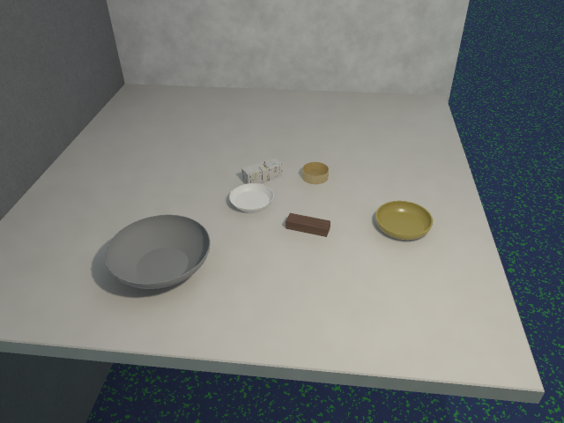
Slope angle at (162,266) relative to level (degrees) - 0 degrees
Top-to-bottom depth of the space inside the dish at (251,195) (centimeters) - 1.2 cm
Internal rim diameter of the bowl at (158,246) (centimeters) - 16.0 cm
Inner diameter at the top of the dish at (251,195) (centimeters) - 8.1 cm
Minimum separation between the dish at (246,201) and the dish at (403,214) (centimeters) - 19.1 cm
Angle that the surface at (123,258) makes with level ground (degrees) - 36 degrees
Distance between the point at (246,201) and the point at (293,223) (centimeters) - 12.2 cm
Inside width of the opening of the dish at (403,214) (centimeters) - 9.3 cm
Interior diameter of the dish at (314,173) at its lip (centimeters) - 5.1 cm
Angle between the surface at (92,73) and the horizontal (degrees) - 90 degrees
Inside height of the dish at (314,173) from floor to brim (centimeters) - 1.7 cm
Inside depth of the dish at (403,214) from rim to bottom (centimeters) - 1.7 cm
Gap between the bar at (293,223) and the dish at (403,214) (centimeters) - 8.0 cm
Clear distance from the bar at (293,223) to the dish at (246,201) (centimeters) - 5.0 cm
